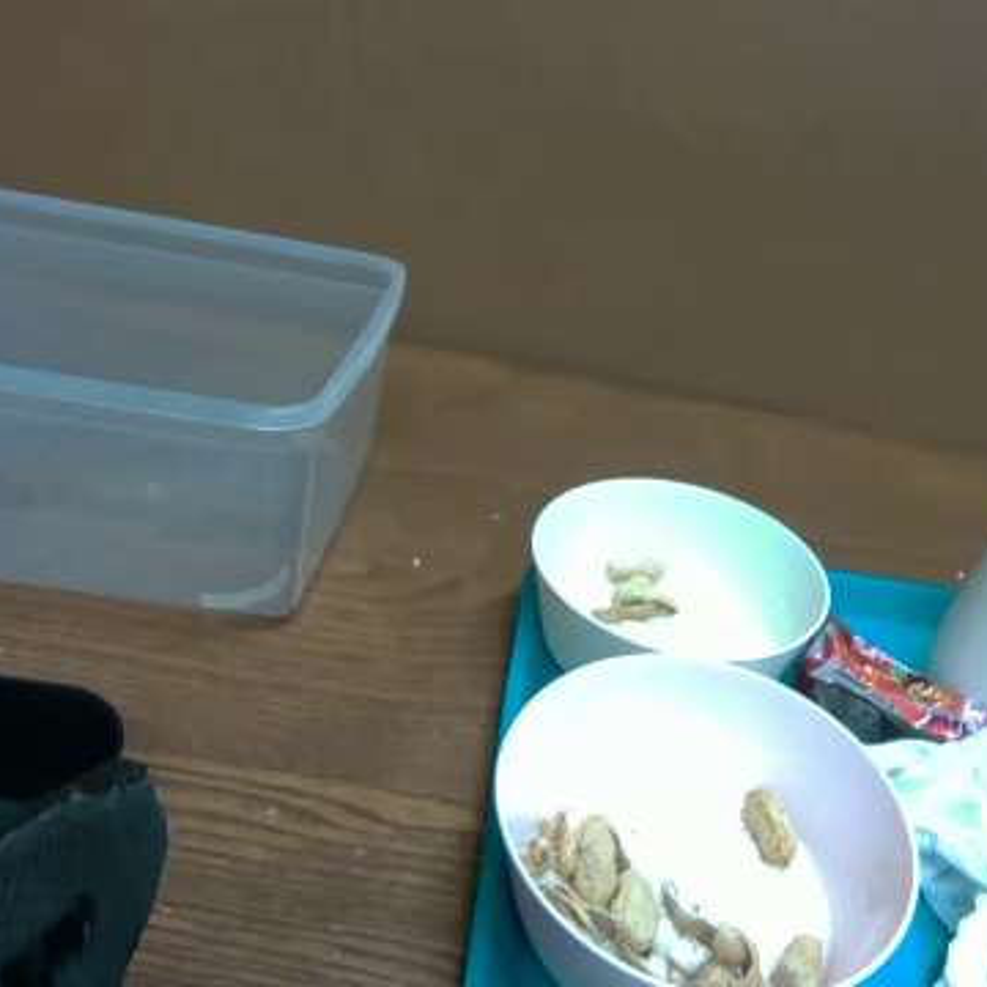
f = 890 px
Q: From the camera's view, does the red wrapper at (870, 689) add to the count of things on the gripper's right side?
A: Yes.
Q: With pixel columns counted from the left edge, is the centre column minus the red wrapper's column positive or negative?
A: Negative.
